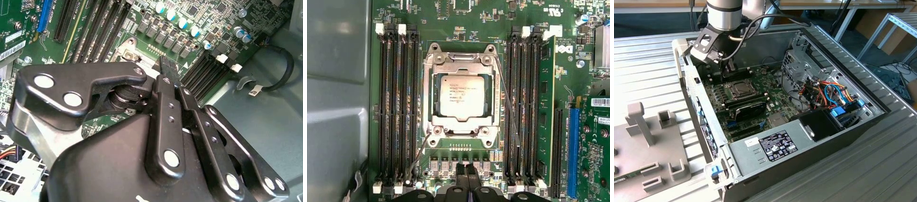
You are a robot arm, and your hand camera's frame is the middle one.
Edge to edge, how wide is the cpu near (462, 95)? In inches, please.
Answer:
Roughly 1.7 in.
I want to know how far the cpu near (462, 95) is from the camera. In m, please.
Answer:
It's roughly 0.211 m from the lens.
